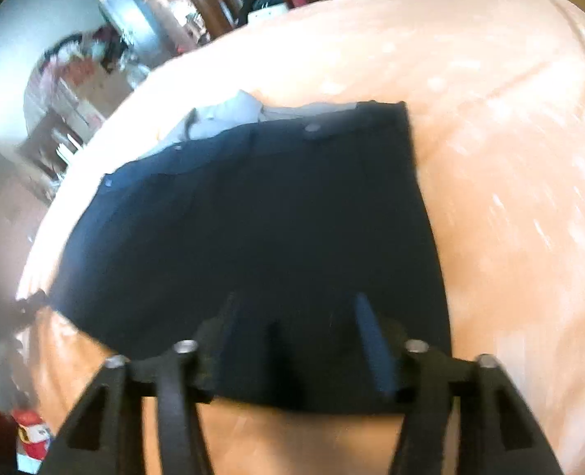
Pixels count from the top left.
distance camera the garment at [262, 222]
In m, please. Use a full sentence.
Relative to the camera, the garment at [262, 222] sits at a depth of 0.21 m.

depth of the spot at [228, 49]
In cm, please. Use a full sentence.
Looking through the camera, the spot at [228, 49] is about 64 cm away.

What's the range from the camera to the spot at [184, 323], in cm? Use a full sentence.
The depth of the spot at [184, 323] is 18 cm.

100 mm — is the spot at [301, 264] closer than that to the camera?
no

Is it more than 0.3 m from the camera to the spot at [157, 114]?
yes

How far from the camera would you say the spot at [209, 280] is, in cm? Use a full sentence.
The z-distance from the camera to the spot at [209, 280] is 20 cm.

